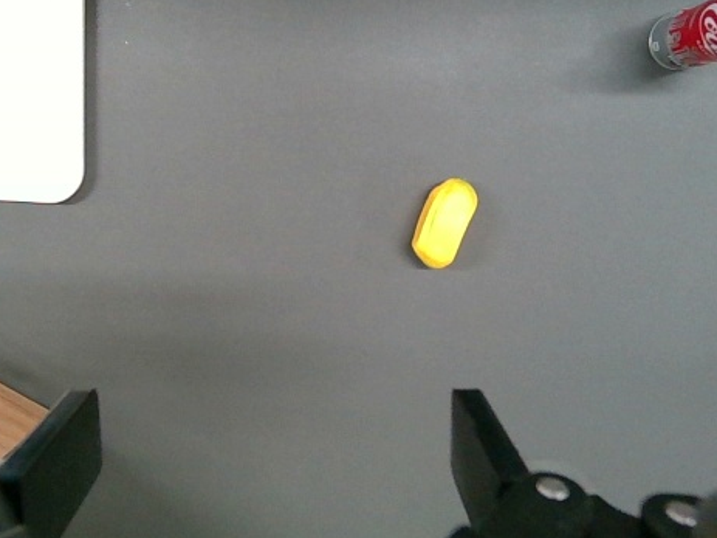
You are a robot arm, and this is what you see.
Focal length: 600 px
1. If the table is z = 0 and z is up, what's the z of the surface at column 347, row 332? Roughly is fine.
about 0 cm
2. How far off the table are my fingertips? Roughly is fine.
about 42 cm
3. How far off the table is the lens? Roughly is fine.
about 56 cm
